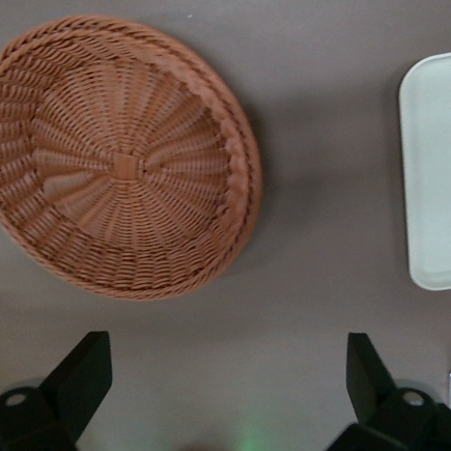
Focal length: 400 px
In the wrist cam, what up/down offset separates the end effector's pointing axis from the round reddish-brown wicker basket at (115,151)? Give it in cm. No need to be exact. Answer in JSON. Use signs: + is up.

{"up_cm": 7}

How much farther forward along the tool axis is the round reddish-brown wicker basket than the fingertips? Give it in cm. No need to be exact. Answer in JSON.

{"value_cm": 28}

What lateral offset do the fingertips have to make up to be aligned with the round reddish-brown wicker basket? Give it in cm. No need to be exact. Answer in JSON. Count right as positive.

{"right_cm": -14}

